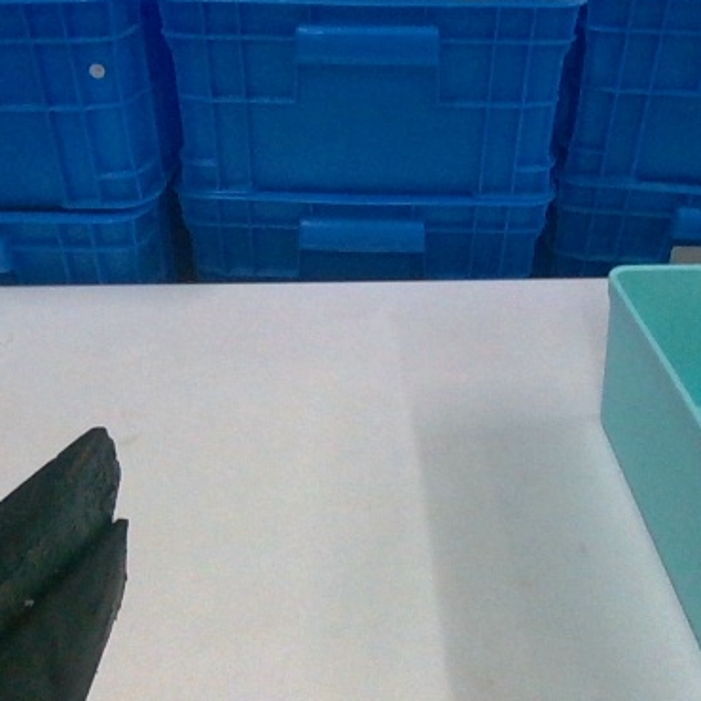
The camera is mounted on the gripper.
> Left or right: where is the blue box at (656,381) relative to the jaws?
right
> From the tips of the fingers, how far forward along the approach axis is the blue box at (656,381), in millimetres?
209 millimetres
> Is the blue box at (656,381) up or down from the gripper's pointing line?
down
